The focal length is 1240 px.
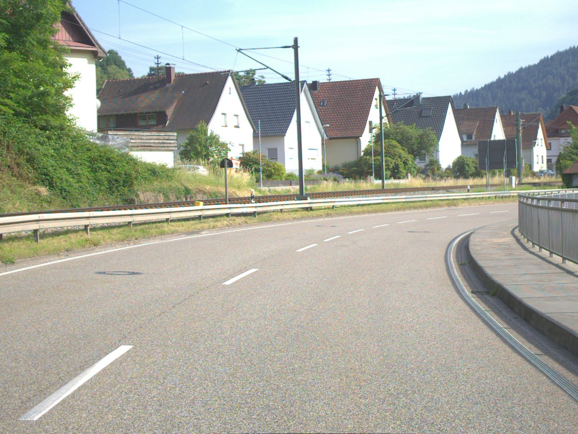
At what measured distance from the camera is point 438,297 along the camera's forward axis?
18.0 m

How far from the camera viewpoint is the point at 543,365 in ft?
36.2

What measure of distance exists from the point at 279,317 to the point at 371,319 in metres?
1.11

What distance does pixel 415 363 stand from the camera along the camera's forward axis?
436 inches

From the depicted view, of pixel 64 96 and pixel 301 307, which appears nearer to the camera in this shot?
pixel 301 307

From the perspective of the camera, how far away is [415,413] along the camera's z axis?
8.49 m

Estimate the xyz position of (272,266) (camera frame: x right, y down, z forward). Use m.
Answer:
(-0.33, 0.95, 24.11)

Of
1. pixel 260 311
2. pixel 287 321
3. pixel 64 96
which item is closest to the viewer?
pixel 287 321

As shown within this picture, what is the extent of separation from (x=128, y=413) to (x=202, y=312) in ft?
22.5

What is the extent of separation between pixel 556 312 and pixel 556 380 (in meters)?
4.04

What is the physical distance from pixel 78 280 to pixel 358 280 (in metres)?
4.70

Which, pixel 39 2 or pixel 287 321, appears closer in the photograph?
pixel 287 321

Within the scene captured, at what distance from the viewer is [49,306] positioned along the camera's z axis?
15584mm

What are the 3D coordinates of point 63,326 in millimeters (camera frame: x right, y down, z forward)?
(-2454, 1175, 13486)

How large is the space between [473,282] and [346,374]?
11.0 metres

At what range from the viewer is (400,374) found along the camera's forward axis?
1041cm

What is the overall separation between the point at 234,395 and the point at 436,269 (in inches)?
605

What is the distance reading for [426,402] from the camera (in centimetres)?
899

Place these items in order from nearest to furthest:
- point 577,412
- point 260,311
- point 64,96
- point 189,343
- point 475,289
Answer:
point 577,412 → point 189,343 → point 260,311 → point 475,289 → point 64,96

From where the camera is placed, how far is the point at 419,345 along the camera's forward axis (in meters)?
12.5

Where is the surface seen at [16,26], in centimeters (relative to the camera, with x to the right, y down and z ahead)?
(-1163, -806, 5290)

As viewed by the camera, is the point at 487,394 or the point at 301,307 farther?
the point at 301,307

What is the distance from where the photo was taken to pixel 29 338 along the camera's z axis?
1245 centimetres
